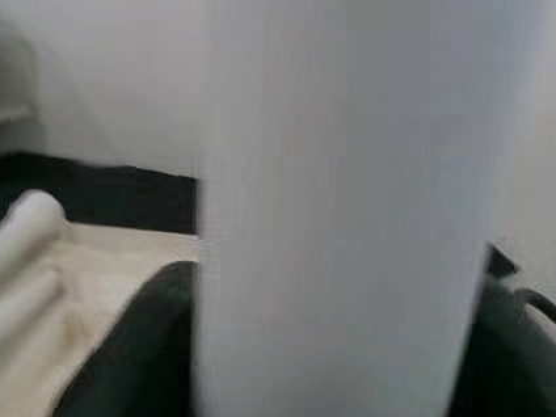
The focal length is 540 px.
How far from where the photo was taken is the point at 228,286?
0.197ft

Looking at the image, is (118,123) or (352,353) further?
(118,123)

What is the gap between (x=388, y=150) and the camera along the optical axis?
0.187ft

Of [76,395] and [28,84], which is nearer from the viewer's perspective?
[76,395]

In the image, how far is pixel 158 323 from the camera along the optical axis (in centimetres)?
7.0

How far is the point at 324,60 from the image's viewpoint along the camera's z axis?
2.17 inches

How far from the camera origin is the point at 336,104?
0.056 m

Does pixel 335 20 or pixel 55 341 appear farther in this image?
pixel 55 341

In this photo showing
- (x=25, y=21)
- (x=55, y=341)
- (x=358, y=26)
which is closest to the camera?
(x=358, y=26)

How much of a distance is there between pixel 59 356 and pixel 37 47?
636 millimetres

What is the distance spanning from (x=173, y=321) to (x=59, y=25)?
35.47 inches

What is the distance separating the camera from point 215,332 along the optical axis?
0.204 ft

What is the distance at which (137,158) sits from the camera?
2.945 ft

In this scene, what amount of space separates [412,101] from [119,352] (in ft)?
0.150

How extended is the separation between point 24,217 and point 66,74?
0.403 metres

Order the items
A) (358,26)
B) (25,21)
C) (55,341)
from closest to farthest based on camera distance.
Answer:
(358,26) < (55,341) < (25,21)

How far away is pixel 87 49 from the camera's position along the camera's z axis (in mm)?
851

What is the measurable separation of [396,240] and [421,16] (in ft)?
0.075

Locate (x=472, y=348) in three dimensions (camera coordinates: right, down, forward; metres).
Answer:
(0.026, 0.018, 0.070)

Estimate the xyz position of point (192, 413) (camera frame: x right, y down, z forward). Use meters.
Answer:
(-0.011, 0.026, 0.068)

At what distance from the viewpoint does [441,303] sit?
0.195 feet

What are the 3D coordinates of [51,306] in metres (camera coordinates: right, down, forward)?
(-0.198, 0.086, 0.466)

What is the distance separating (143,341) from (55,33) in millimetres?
908
